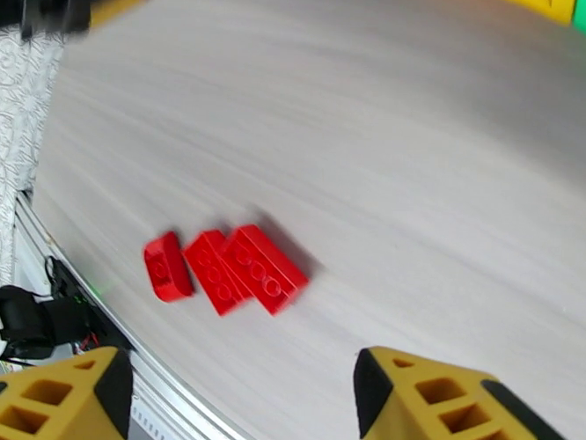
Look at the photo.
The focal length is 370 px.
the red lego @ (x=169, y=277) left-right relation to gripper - Left.
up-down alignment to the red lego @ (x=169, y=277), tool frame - Down by 135 mm.
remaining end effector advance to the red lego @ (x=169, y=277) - 189 mm.
